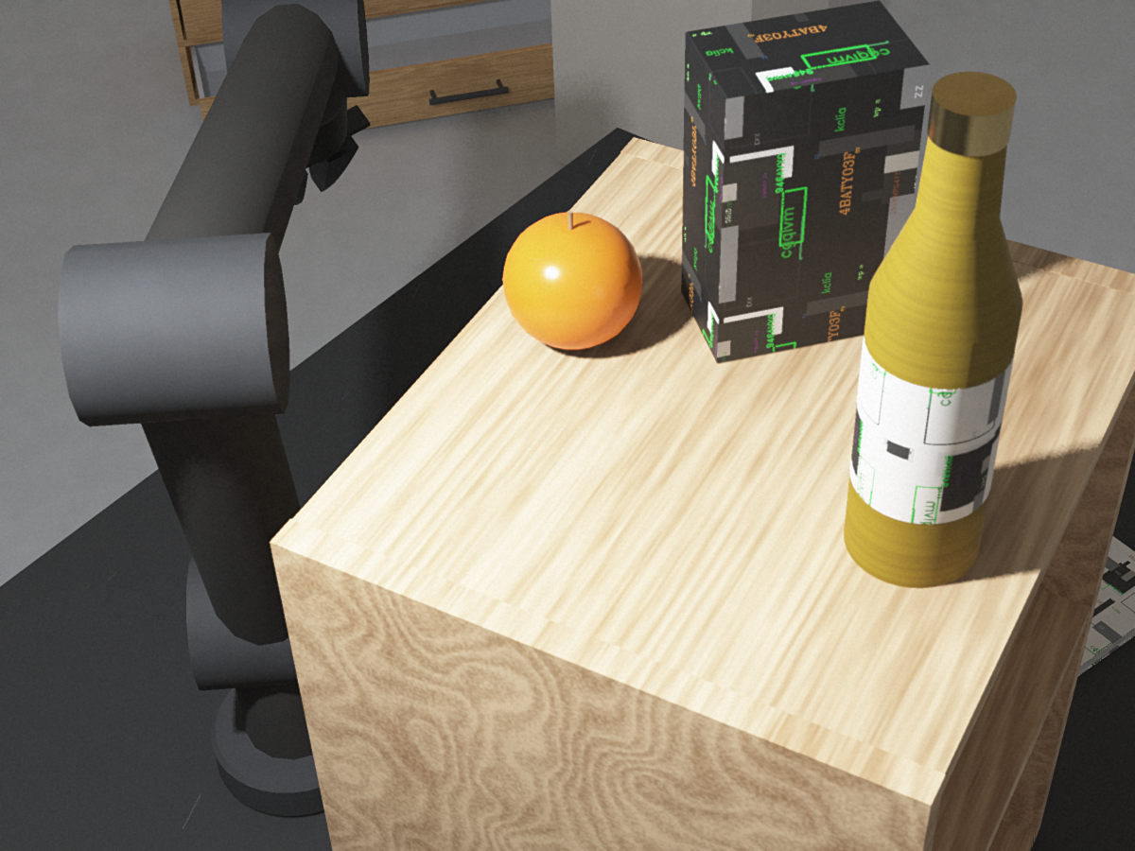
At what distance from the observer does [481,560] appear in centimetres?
80.7

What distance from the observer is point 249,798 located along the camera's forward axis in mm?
1280

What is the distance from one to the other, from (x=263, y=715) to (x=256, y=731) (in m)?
0.03

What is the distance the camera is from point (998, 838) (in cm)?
123.5

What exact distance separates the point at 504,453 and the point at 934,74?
8.004 ft

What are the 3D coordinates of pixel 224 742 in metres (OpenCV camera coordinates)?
(-0.245, 0.226, 1.292)

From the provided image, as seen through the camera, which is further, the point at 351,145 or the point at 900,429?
the point at 351,145

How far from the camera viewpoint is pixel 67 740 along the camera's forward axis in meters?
1.34

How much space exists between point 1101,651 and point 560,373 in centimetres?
64.6

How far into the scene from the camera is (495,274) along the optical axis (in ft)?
5.71

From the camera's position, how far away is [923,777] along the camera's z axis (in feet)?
2.34

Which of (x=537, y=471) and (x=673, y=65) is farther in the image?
(x=673, y=65)

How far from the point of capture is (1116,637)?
1366mm

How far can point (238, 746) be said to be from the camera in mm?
1289

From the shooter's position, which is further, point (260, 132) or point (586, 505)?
point (260, 132)

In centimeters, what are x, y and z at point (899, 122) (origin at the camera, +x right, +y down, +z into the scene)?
(15.2, -13.9, 83.0)

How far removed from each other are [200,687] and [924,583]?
1.943 feet

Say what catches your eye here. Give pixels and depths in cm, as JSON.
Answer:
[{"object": "bottle", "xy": [937, 352], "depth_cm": 69.7}]
